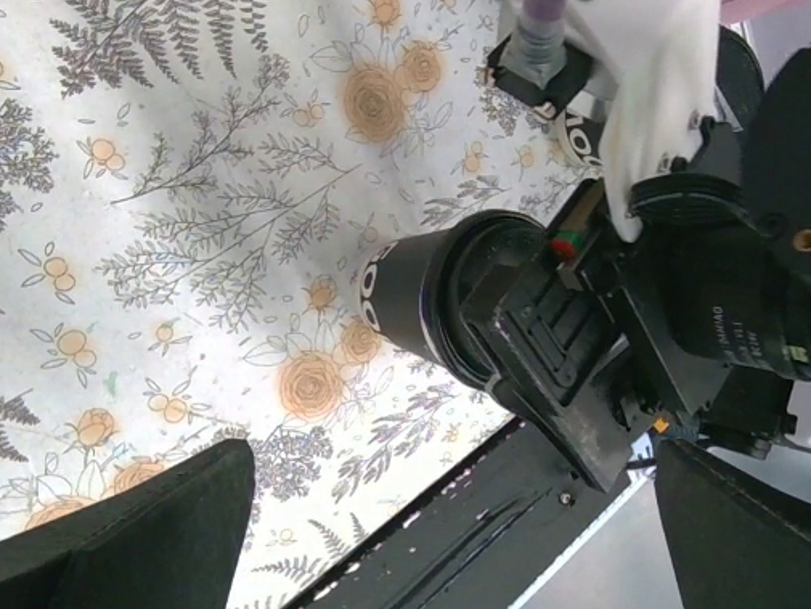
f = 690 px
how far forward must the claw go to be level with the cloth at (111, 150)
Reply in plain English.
The forward distance from the fingertips along the gripper's axis to the cloth is 21.1 cm.

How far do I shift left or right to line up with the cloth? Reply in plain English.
The TCP must translate sideways to align with the cloth, by 17.2 cm left.

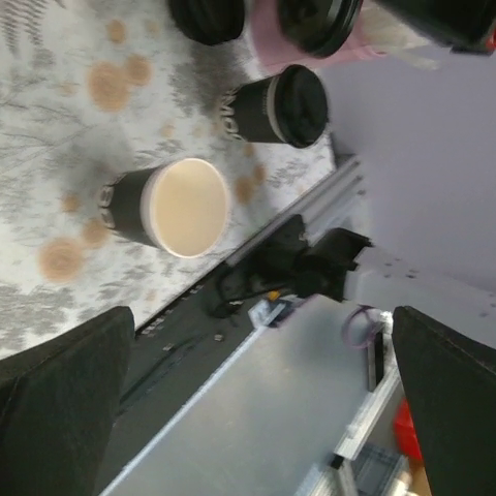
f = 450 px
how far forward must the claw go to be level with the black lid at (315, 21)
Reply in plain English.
The forward distance from the fingertips along the gripper's axis to the black lid at (315, 21) is 21.4 cm.

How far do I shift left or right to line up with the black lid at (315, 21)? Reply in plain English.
The TCP must translate sideways to align with the black lid at (315, 21), by 3.1 cm right.

